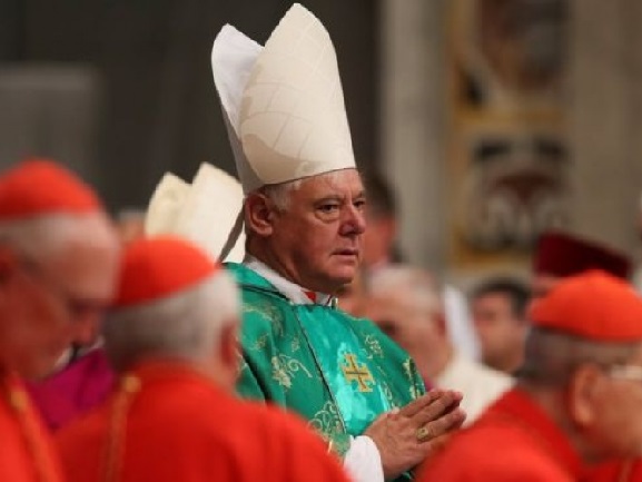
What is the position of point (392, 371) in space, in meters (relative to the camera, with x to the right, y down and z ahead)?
(0.17, 0.31, 11.30)

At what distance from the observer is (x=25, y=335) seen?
24.5ft

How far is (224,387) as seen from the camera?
806 cm

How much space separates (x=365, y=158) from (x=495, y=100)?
0.82 meters

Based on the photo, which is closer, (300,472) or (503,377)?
(300,472)

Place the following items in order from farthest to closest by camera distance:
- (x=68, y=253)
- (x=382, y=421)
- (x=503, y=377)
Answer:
(x=503, y=377) → (x=382, y=421) → (x=68, y=253)

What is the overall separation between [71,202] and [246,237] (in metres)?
3.67

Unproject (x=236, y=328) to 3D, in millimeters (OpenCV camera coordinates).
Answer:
(-142, 148, 8070)

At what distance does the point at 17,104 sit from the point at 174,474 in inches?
710

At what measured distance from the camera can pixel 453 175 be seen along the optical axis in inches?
1040

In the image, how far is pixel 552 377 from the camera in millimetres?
9187

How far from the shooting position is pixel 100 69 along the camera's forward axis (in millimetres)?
26267

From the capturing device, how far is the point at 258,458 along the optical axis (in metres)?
7.86

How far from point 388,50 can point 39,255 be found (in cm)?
1923

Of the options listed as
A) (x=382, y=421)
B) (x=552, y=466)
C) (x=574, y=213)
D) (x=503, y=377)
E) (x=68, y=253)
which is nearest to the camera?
(x=68, y=253)

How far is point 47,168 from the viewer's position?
7.70 m

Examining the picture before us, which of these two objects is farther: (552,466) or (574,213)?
(574,213)

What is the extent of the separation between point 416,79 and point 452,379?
1064 centimetres

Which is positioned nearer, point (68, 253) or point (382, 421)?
point (68, 253)

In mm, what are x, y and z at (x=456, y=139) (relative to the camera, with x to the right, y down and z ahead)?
(748, -558, 26405)

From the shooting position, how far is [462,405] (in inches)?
596

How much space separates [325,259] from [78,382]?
0.92 metres

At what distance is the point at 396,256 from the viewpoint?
19578 mm
